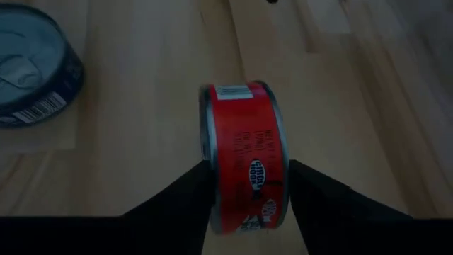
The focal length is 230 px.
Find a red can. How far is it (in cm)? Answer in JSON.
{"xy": [244, 149], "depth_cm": 9.0}
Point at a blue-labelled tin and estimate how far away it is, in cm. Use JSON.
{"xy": [41, 67], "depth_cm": 15.1}
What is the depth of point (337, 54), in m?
0.235
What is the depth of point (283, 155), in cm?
9.3
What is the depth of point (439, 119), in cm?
21.5
